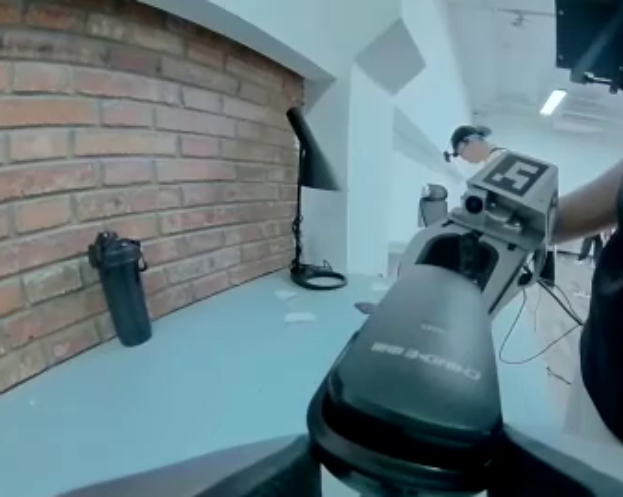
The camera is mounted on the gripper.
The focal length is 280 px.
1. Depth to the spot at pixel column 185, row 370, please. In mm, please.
431 mm
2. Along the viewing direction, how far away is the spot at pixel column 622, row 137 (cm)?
249.0 cm
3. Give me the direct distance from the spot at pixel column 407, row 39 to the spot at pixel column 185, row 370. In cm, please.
113.7 cm
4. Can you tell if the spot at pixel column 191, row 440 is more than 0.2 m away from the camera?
yes
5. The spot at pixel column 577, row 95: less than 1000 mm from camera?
no
